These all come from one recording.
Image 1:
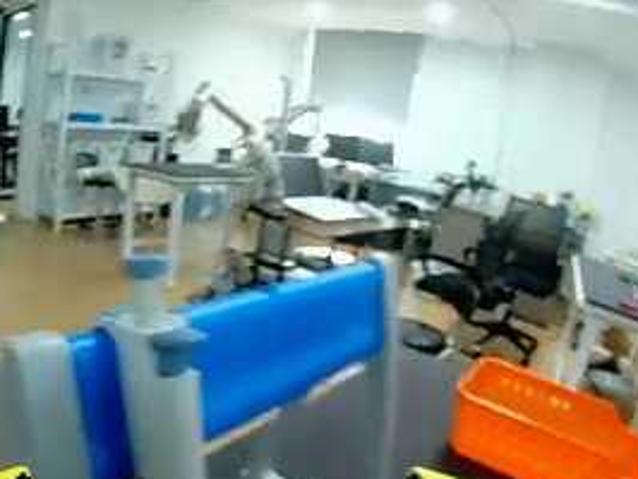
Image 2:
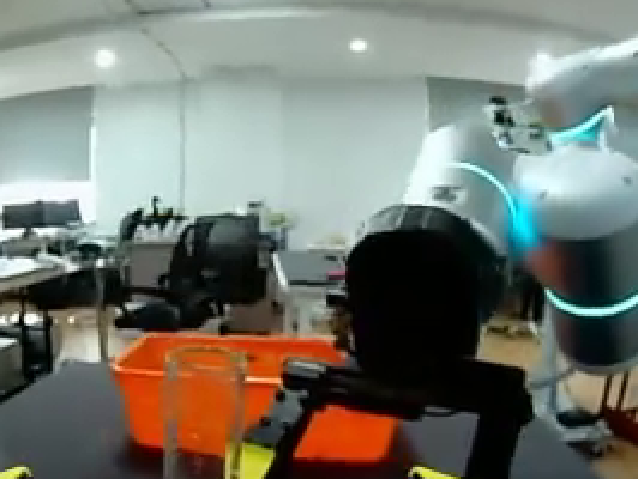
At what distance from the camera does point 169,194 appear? 5.20 m.
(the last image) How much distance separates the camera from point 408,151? 5.28 m.
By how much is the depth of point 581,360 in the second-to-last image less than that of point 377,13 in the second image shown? 1.87 m.
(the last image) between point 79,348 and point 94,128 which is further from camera Point 94,128.
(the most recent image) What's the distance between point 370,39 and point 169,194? 2.61 m.
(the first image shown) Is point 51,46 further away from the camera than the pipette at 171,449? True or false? True.
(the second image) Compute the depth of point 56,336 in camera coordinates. 2.60 m.
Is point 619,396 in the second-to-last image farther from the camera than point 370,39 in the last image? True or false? False.
